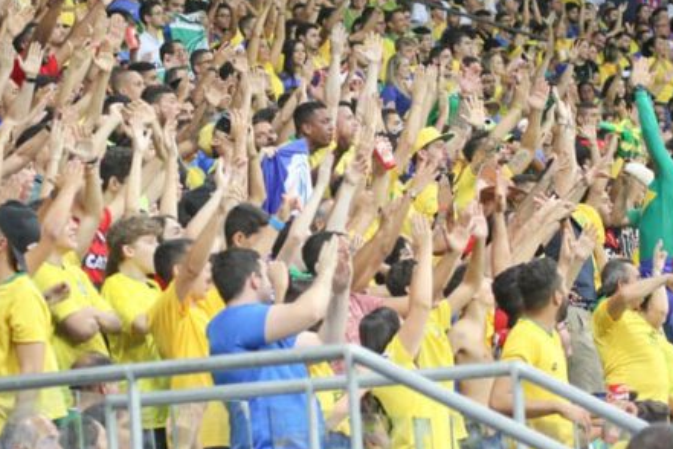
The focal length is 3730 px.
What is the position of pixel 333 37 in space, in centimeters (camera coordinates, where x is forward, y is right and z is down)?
(2561, -2, -128)

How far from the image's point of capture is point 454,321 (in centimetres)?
1676

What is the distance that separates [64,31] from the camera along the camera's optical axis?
25302mm

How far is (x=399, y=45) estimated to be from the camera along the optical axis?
1207 inches

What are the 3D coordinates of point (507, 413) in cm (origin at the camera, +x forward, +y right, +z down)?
(1338, 61, 68)

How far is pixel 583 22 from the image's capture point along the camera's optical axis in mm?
36777

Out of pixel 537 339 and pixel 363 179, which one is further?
pixel 363 179

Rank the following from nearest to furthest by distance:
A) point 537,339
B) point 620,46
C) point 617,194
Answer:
point 537,339 → point 617,194 → point 620,46

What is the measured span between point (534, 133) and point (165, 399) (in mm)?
13072

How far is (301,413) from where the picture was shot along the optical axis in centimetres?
1220

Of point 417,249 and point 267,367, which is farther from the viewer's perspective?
point 417,249

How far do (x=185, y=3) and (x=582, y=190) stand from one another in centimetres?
878

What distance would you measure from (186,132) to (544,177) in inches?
83.0

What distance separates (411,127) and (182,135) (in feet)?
4.78

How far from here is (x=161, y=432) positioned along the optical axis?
40.2ft

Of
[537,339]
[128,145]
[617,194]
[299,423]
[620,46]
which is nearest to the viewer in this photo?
[299,423]

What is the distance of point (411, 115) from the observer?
2260 centimetres

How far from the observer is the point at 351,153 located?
2082cm

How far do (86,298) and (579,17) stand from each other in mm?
23278

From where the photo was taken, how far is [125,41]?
26.7 m

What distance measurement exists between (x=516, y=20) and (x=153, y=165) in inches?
711

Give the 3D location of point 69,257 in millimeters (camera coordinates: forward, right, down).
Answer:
(14665, -1050, 129)

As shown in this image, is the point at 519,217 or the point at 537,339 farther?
the point at 519,217
